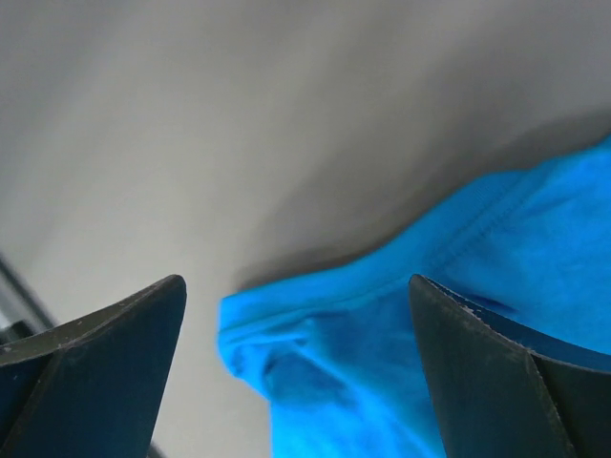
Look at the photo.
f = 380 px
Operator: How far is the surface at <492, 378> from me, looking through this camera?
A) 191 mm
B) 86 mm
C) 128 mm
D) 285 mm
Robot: B
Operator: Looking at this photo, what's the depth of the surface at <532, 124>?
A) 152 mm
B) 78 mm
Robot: A
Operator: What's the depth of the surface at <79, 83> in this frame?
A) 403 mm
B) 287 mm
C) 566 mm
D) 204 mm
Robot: D
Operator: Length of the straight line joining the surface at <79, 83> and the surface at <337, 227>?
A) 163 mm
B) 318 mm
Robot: A
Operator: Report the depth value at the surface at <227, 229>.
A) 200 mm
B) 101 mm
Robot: A
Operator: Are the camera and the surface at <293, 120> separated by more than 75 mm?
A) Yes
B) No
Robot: A
